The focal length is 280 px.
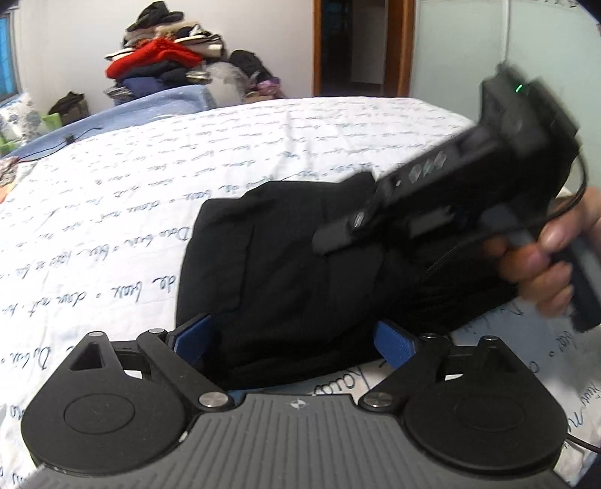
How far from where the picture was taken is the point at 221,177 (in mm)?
339

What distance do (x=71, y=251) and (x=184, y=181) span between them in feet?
0.570

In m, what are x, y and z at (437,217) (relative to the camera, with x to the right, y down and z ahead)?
(0.080, -0.019, 0.145)

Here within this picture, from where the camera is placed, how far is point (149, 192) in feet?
1.067

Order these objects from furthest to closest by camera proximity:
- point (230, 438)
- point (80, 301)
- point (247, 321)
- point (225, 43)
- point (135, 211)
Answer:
point (225, 43), point (135, 211), point (80, 301), point (247, 321), point (230, 438)

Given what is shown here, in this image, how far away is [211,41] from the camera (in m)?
1.556

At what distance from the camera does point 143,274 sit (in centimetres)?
22.1

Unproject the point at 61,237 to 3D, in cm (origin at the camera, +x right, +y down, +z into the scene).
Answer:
(-30.1, -1.7, 26.4)

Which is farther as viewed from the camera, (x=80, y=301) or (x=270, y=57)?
(x=270, y=57)

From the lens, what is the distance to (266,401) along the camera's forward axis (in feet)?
0.204

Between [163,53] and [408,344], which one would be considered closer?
[408,344]

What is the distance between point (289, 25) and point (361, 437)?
2.604 m

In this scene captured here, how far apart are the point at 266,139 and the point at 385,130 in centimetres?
22.3

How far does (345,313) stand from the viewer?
0.493 feet

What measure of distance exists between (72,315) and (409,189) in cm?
27.7

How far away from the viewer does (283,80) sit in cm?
213.5

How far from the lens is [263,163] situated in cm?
36.3

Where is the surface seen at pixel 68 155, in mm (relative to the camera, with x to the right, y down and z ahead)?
(-585, -245, 504)

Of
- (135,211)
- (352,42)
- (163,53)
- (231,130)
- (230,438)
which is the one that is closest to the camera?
(230,438)

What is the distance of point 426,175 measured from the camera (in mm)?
113

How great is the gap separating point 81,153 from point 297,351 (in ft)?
2.267

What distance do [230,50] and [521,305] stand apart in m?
2.527

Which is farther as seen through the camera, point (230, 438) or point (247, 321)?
point (247, 321)
